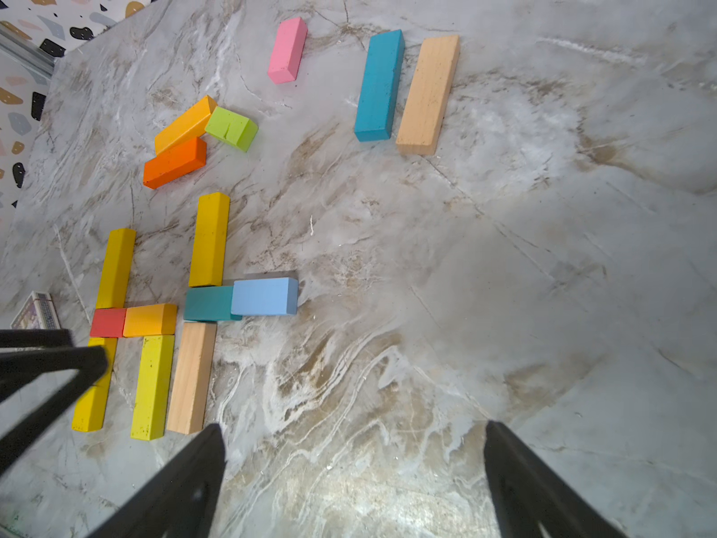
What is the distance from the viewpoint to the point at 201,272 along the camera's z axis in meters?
0.29

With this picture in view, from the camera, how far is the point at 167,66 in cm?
42.4

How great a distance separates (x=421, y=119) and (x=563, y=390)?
0.20m

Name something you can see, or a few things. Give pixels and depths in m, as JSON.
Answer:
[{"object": "pink block", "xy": [287, 51], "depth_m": 0.310}, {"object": "orange bar", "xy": [174, 162], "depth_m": 0.347}, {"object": "blue bar", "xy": [379, 85], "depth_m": 0.258}, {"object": "amber bar", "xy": [186, 123], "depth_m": 0.352}, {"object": "spare wood bar", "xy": [427, 95], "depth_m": 0.239}, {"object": "green block", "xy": [232, 128], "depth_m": 0.318}]

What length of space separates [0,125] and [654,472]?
100.4cm

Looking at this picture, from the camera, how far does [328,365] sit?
0.777ft

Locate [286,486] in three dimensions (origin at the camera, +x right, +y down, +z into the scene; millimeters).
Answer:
(-55, 154, 230)

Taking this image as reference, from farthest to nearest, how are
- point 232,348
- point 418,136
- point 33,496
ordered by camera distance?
point 33,496, point 232,348, point 418,136

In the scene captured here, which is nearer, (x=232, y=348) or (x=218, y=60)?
(x=232, y=348)

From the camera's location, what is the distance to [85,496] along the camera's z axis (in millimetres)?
312

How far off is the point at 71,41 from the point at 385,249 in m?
0.80

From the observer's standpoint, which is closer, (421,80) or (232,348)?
(421,80)

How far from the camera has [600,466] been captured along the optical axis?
16.5 cm

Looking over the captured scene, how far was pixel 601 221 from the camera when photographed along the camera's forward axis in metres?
0.19

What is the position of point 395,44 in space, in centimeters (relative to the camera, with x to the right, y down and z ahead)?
(3.2, -18.1, 26.1)

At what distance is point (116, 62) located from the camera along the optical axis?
0.49 metres

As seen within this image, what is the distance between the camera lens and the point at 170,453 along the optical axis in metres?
0.28

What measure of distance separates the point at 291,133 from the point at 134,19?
1.452 feet
